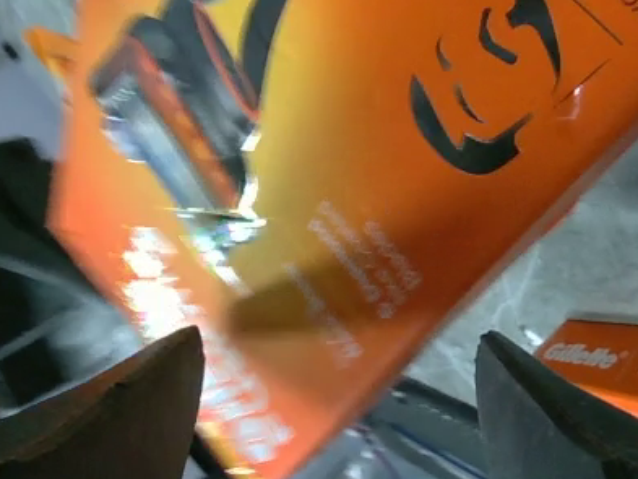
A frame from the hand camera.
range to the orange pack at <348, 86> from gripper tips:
7 cm.
